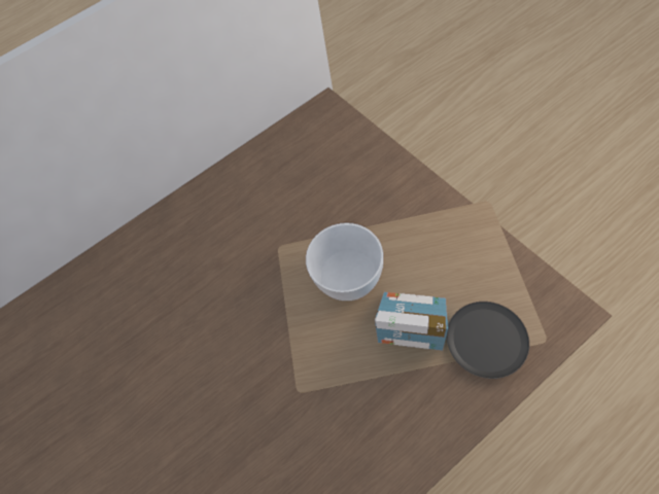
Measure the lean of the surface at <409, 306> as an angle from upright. 41 deg
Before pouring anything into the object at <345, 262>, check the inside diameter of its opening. 14.0 cm
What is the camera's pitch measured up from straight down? 30 deg
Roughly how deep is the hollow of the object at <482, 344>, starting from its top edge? 0.8 cm
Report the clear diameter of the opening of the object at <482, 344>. 14.2 cm
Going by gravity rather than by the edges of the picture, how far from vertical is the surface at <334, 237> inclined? 8 deg
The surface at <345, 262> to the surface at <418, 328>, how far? 24.5 cm
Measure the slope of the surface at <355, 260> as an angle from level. 0 deg
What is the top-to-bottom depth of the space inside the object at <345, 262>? 7.7 cm
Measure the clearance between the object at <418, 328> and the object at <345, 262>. 2.3 cm
